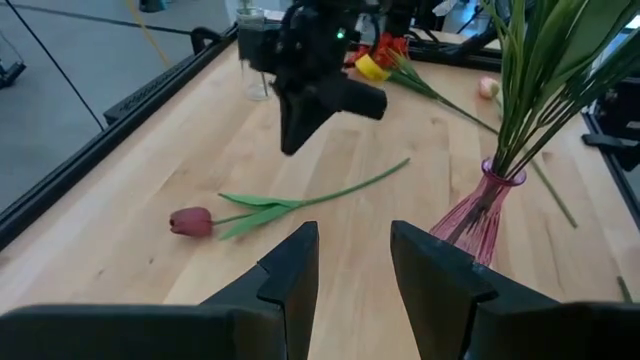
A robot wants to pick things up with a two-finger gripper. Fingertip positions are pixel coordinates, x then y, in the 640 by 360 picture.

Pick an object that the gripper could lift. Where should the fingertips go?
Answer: [[163, 235], [224, 224]]

